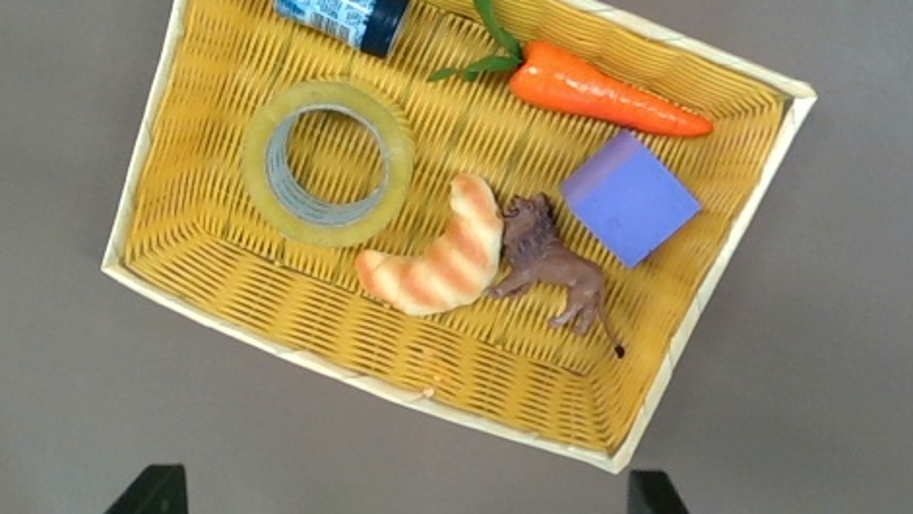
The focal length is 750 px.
Input: If I tell someone standing where the camera is to look right of the purple block at pixel (625, 196) to find the tape, is that correct advice?
Output: no
Input: If the image were spun half a turn in its own plane, would the tape lie to the left or right of the toy carrot?
Output: right
Input: Which way, left or right, should a helper shove the toy carrot, as seen by the camera, so the gap between it and the gripper shrinks?
Output: left
Input: Would a gripper entering from the right border of the photo reach the purple block at pixel (625, 196) sooner than one entering from the left border?
Output: yes
